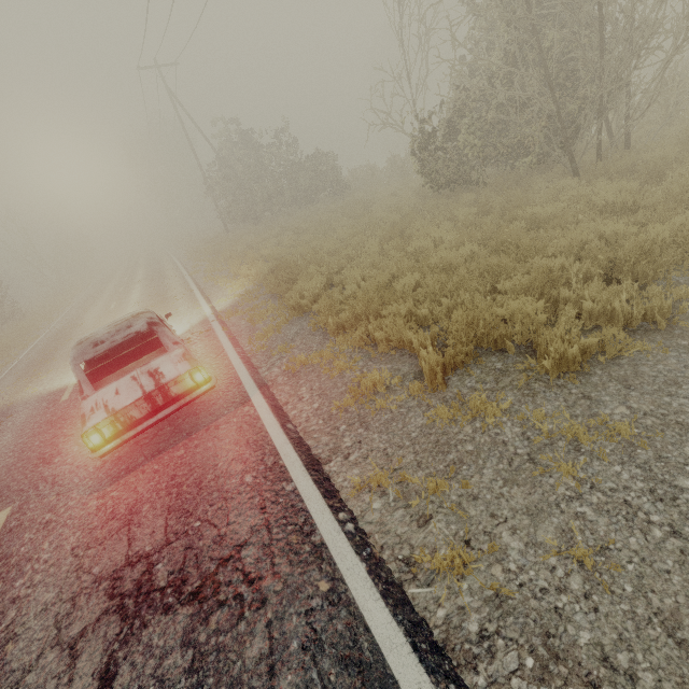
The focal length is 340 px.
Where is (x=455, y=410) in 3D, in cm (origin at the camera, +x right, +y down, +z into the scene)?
(127, 75, 391)

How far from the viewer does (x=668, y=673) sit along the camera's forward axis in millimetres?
1856

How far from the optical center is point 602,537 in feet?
8.09

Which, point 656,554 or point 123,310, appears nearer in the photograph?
point 656,554

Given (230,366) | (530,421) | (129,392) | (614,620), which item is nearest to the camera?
(614,620)

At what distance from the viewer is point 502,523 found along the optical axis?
2.77 metres

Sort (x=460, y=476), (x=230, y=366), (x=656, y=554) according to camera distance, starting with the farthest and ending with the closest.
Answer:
(x=230, y=366) → (x=460, y=476) → (x=656, y=554)

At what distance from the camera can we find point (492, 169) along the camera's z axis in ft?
48.1

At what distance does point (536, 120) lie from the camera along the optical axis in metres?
10.2

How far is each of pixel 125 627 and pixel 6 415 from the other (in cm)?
832

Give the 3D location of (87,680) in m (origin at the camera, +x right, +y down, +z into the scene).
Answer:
(-1.90, 2.49, 2.55)

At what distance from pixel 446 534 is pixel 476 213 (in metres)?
9.24

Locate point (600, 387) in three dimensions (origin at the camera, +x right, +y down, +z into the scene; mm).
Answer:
(2660, 442, 3584)

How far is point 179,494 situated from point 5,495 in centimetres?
334

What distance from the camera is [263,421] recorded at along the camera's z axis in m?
4.74

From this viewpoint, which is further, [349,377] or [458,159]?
[458,159]

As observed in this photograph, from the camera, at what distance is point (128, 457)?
4.93 metres

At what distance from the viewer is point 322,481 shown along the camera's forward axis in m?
3.59

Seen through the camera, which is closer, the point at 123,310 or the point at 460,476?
the point at 460,476

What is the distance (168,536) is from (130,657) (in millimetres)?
989

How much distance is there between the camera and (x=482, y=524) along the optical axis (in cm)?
281

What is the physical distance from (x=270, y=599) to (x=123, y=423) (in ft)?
9.88
